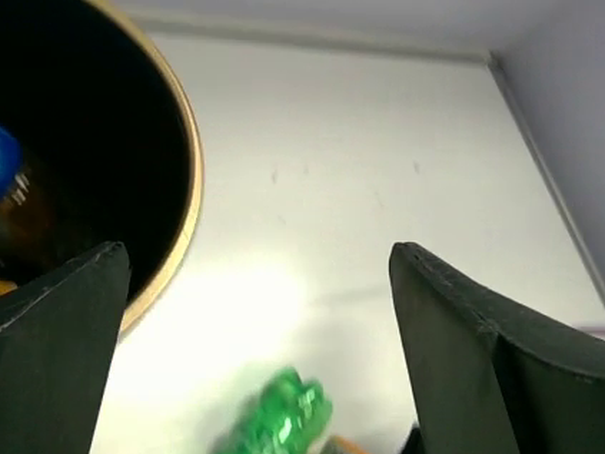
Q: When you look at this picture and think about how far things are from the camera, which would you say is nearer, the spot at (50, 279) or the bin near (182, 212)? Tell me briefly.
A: Should be the spot at (50, 279).
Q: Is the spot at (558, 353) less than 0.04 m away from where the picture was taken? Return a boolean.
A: False
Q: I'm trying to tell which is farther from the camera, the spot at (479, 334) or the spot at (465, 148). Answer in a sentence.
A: It's the spot at (465, 148).
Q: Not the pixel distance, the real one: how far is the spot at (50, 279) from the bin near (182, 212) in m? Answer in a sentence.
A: I'd say 0.147 m.
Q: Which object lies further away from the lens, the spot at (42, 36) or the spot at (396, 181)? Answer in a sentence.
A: The spot at (396, 181) is more distant.
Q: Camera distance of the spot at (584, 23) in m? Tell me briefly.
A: 0.833 m from the camera.
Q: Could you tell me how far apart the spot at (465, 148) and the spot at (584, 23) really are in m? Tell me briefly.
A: approx 0.273 m
